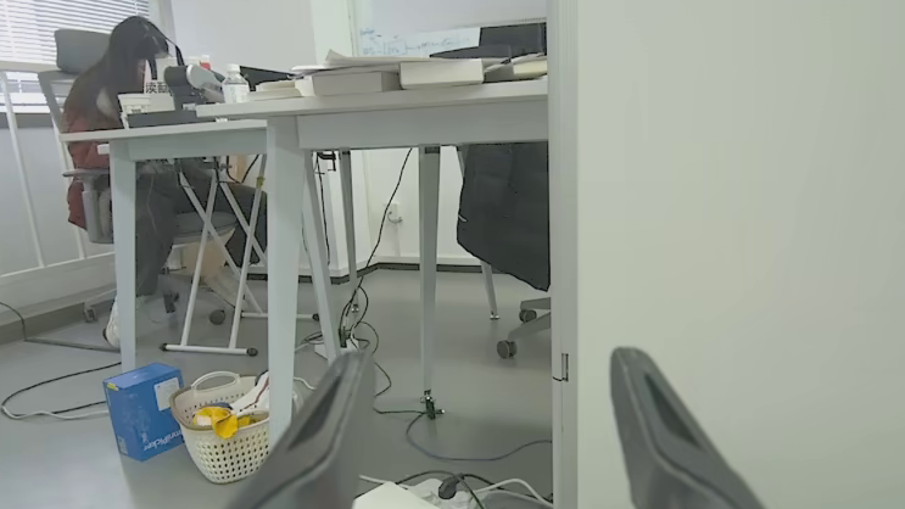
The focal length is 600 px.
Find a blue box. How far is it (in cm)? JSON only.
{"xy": [141, 391], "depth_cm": 125.0}
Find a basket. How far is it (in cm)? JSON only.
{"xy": [228, 458], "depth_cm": 114.2}
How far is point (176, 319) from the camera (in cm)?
213.9
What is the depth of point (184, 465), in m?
1.260
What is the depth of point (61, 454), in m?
1.321
